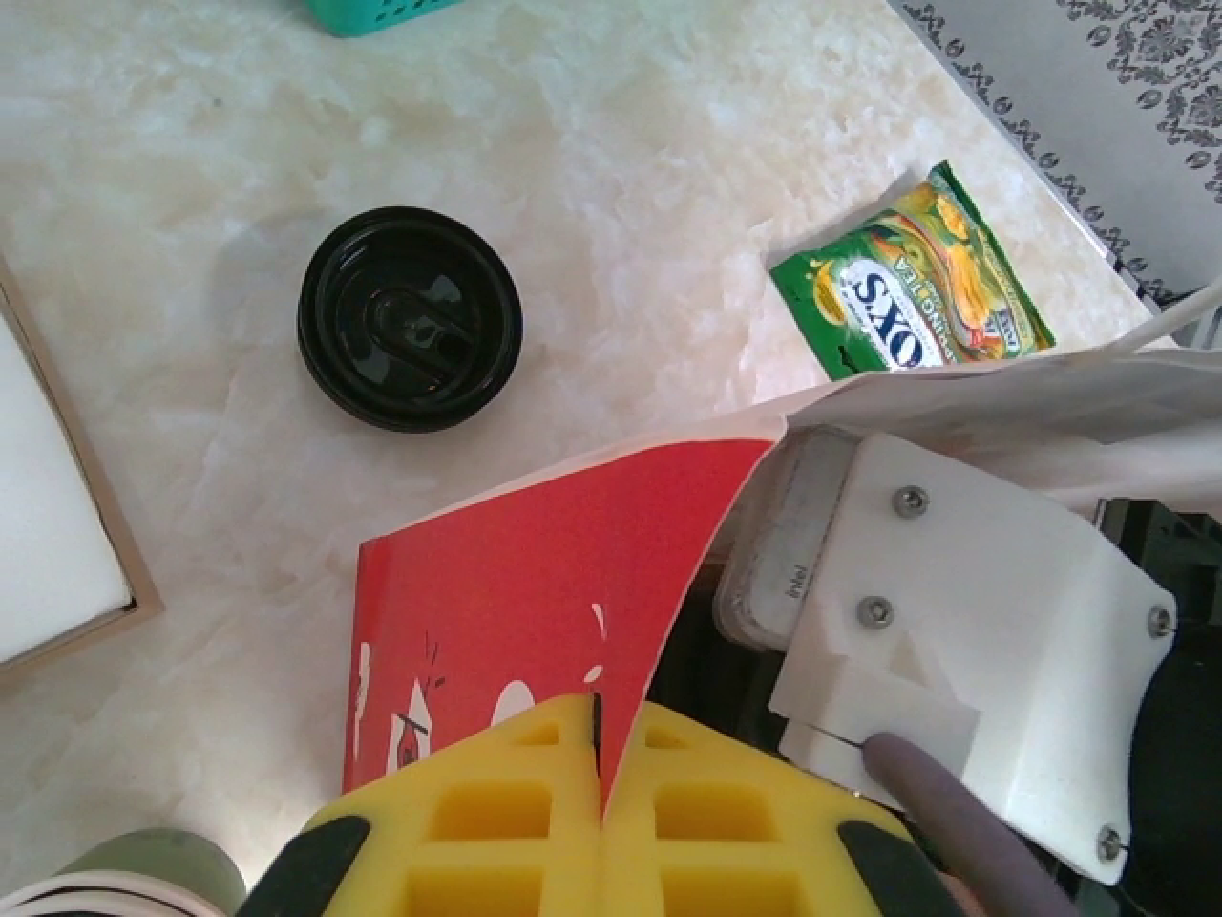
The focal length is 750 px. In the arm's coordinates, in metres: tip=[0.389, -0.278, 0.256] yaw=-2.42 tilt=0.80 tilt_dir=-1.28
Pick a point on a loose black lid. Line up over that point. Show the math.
Loose black lid: pixel (409, 318)
Going straight down, the gripper lands at: (372, 683)
Gap right in the picture ≈ -0.001 m
Gap up in the picture ≈ 0.150 m
Picture right, in the arm's axes = (cos(yaw), sin(yaw)) = (cos(-2.42), sin(-2.42)) = (-0.751, -0.661)
Picture up, in the arm's axes = (-sin(yaw), cos(yaw)) = (0.661, -0.751)
Move = gap right * picture right + gap up * picture up = -0.001 * (-0.751, -0.661) + 0.150 * (0.661, -0.751) = (0.100, -0.112) m
Goal = tip + move = (0.389, -0.278) + (0.100, -0.112) = (0.489, -0.390) m
Length of the move = sqrt(0.100^2 + (-0.112)^2) = 0.150 m
Lined up already (within 0.02 m)? 0.150 >= 0.02, so no
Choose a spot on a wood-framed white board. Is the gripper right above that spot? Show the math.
Wood-framed white board: pixel (48, 516)
Going straight down, the gripper lands at: (372, 683)
Gap right in the picture ≈ -0.109 m
Gap up in the picture ≈ 0.052 m
Picture right, in the arm's axes = (cos(yaw), sin(yaw)) = (cos(-2.42), sin(-2.42)) = (-0.751, -0.661)
Picture up, in the arm's axes = (-sin(yaw), cos(yaw)) = (0.661, -0.751)
Move = gap right * picture right + gap up * picture up = -0.109 * (-0.751, -0.661) + 0.052 * (0.661, -0.751) = (0.116, 0.033) m
Goal = tip + move = (0.389, -0.278) + (0.116, 0.033) = (0.505, -0.245) m
Length of the move = sqrt(0.116^2 + 0.033^2) = 0.121 m
Lined up (within 0.02 m)? 0.121 >= 0.02, so no
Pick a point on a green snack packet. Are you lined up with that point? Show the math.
Green snack packet: pixel (913, 291)
Going straight down, the gripper lands at: (372, 683)
Gap right in the picture ≈ 0.272 m
Gap up in the picture ≈ 0.214 m
Picture right, in the arm's axes = (cos(yaw), sin(yaw)) = (cos(-2.42), sin(-2.42)) = (-0.751, -0.661)
Picture up, in the arm's axes = (-sin(yaw), cos(yaw)) = (0.661, -0.751)
Move = gap right * picture right + gap up * picture up = 0.272 * (-0.751, -0.661) + 0.214 * (0.661, -0.751) = (-0.063, -0.341) m
Goal = tip + move = (0.389, -0.278) + (-0.063, -0.341) = (0.326, -0.619) m
Length of the move = sqrt((-0.063)^2 + (-0.341)^2) = 0.347 m
Lined up (within 0.02 m)? 0.347 >= 0.02, so no
